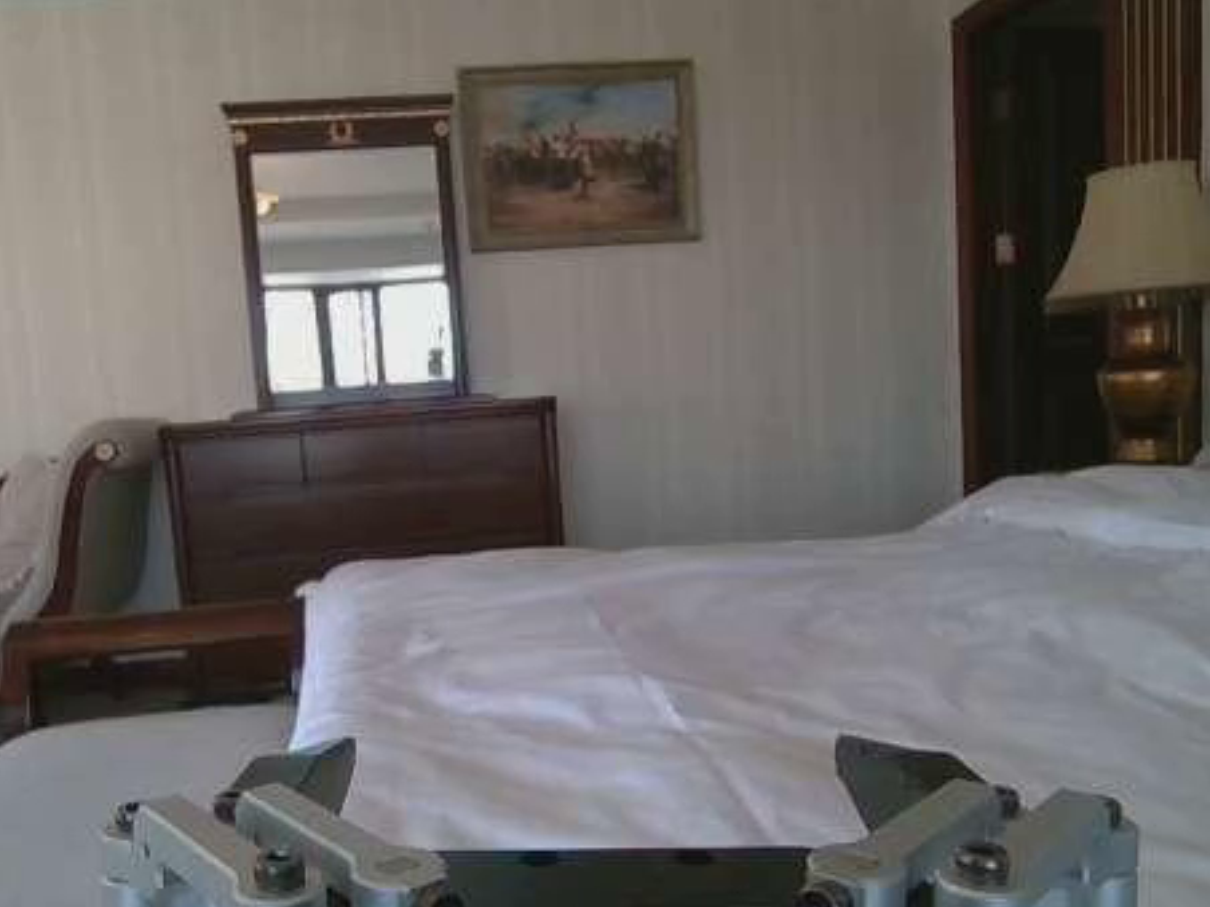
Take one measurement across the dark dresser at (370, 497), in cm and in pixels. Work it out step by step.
Physical size ≈ 112.7 cm
Opposite edges: (172, 513), (557, 483)
Size in the image = √((557 - 172)² + (513 - 483)²) = 386 px
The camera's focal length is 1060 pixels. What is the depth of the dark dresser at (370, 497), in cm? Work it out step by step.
Distance = focal length × physical size / size in the image = 1060 × 112.7 / 386 = 309.5 cm
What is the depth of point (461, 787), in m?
0.707
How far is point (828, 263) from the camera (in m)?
3.742
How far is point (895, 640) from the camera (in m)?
0.990
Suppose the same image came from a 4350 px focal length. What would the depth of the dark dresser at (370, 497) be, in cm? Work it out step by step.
Distance = focal length × physical size / size in the image = 4350 × 112.7 / 386 = 1270.1 cm
